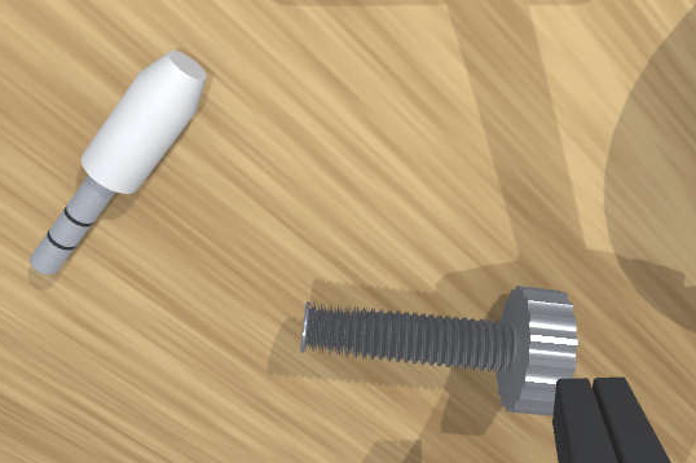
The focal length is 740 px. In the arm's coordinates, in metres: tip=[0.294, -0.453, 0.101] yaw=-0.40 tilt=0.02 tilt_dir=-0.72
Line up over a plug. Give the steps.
Plug: pixel (126, 149)
Going straight down, the gripper lands at: (526, 231)
Gap right in the image ≈ -0.082 m
Gap up in the image ≈ 0.028 m
Image right, in the arm's axes = (cos(yaw), sin(yaw)) = (cos(-0.40), sin(-0.40)) = (0.921, -0.389)
Image up, in the arm's axes = (-sin(yaw), cos(yaw)) = (0.389, 0.921)
Move = gap right * image right + gap up * image up = -0.082 * (0.921, -0.389) + 0.028 * (0.389, 0.921) = (-0.065, 0.058) m
Goal = tip + move = (0.294, -0.453) + (-0.065, 0.058) = (0.229, -0.395) m
Distance to move = sqrt((-0.065)^2 + 0.058^2) = 0.087 m
Lined up to begin with (within 0.02 m)? 0.087 >= 0.02, so no
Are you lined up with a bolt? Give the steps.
Bolt: pixel (509, 345)
Going straight down, the gripper lands at: (526, 231)
Gap right in the image ≈ -0.006 m
Gap up in the image ≈ -0.020 m
Image right, in the arm's axes = (cos(yaw), sin(yaw)) = (cos(-0.40), sin(-0.40)) = (0.921, -0.389)
Image up, in the arm's axes = (-sin(yaw), cos(yaw)) = (0.389, 0.921)
Move = gap right * image right + gap up * image up = -0.006 * (0.921, -0.389) + (-0.020) * (0.389, 0.921) = (-0.013, -0.016) m
Goal = tip + move = (0.294, -0.453) + (-0.013, -0.016) = (0.281, -0.469) m
Distance to move = sqrt((-0.013)^2 + (-0.016)^2) = 0.021 m
Lined up (within 0.02 m)? 0.021 >= 0.02, so no
